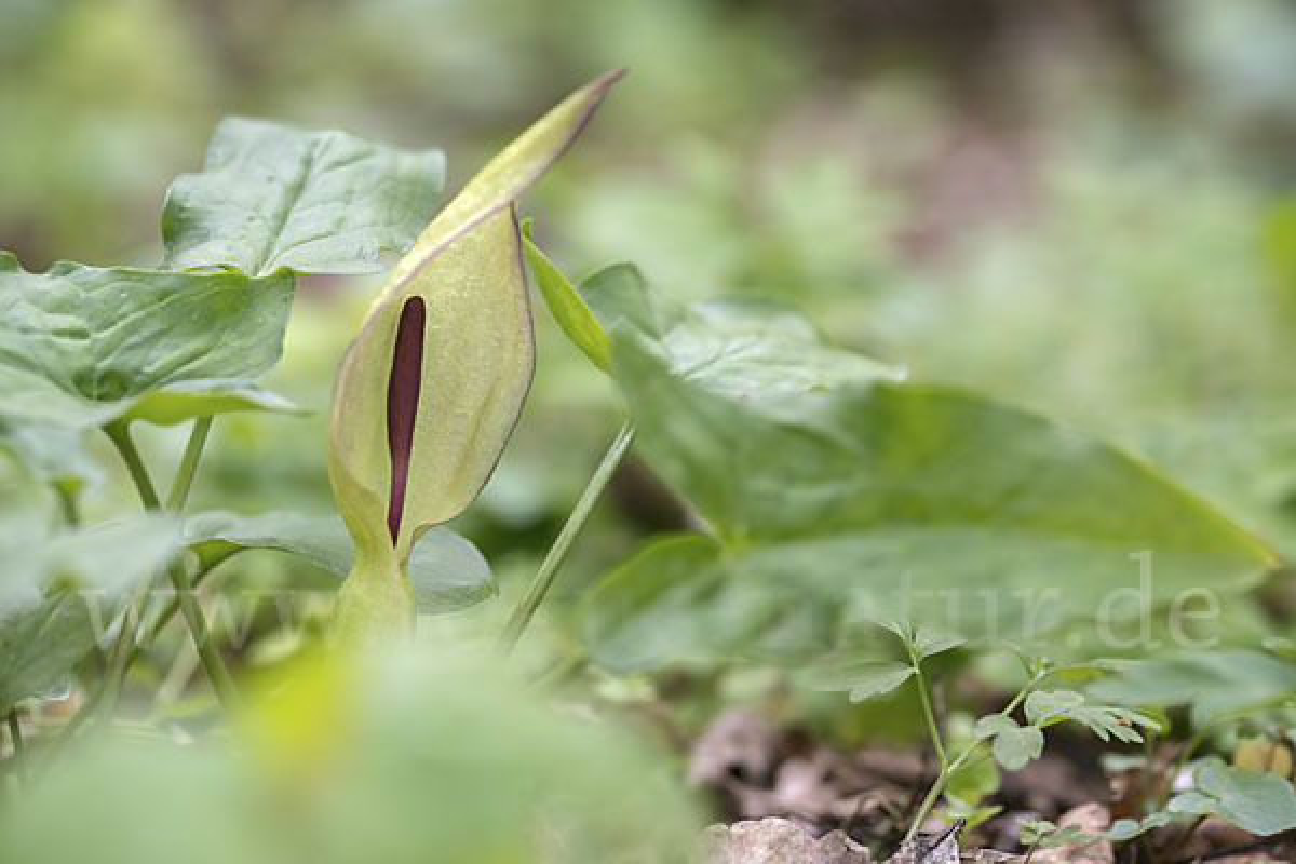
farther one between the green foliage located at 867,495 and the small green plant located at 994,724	The green foliage.
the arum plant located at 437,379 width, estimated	4.6 cm.
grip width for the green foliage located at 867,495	8.1 cm.
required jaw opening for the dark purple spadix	0.8 cm.
